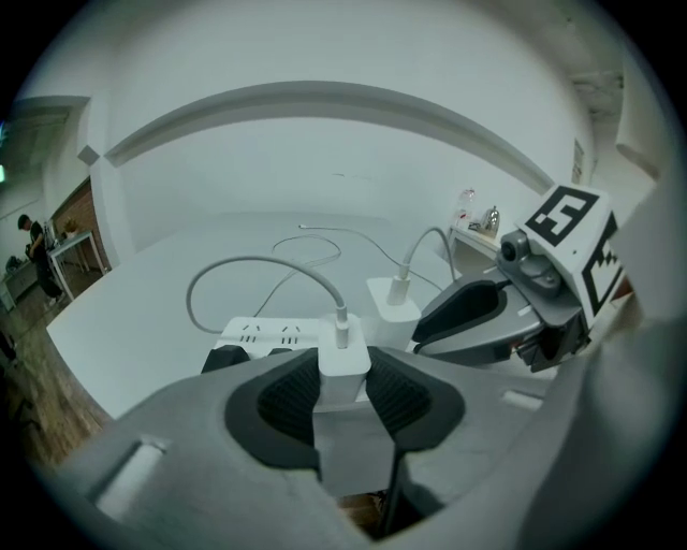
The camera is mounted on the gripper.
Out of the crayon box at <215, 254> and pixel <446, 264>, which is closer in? I can't answer that: there isn't a crayon box in the photo.
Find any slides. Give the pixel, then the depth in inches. I don't see any slides in this image.
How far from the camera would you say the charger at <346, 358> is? 3.6 inches
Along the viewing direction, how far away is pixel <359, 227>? 26.9 inches
